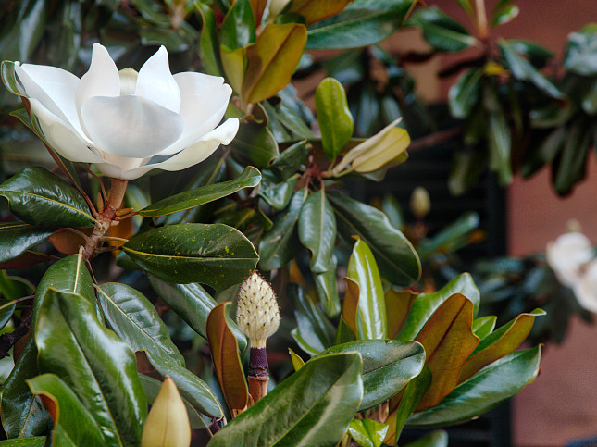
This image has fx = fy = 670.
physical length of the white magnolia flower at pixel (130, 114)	16.8 cm
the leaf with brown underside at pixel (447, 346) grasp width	5.2 cm
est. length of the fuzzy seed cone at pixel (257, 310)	6.2 cm
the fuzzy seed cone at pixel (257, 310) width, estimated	3.4 cm
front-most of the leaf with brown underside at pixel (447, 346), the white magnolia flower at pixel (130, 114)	the white magnolia flower
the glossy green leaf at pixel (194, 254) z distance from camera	54.4 cm
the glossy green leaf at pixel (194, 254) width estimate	4.7 cm
